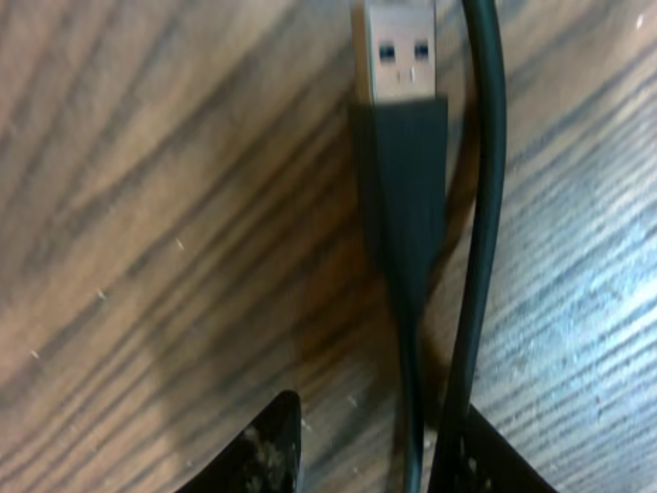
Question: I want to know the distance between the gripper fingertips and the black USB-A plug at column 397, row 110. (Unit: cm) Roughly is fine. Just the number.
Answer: 6

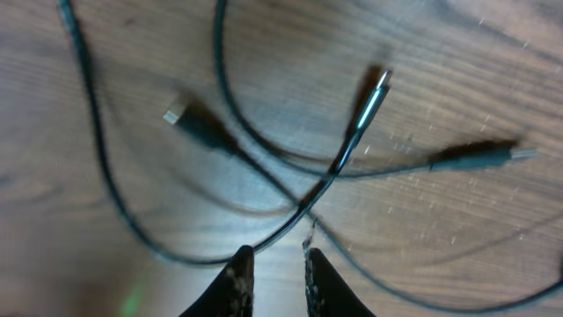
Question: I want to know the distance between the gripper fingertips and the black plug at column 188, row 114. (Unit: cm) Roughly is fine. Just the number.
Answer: 9

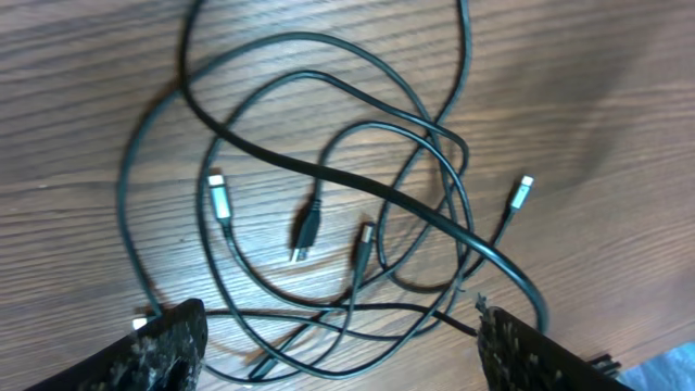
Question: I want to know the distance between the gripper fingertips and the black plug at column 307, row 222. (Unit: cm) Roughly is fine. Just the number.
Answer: 15

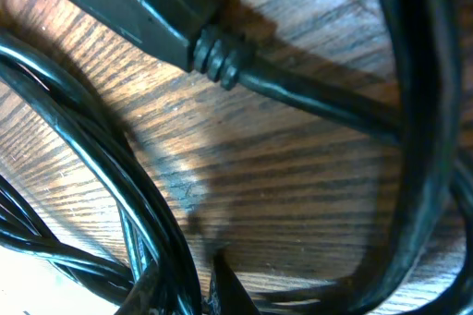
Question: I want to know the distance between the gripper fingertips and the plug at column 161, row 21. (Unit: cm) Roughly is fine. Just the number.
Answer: 8

